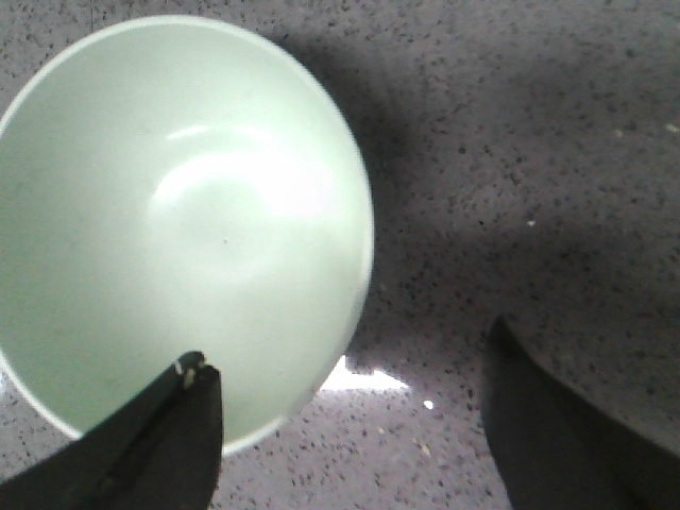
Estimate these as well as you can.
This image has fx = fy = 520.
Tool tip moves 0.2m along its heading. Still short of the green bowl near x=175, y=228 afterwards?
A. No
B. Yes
A
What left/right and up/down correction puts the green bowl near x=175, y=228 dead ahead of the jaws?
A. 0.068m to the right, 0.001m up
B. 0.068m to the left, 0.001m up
B
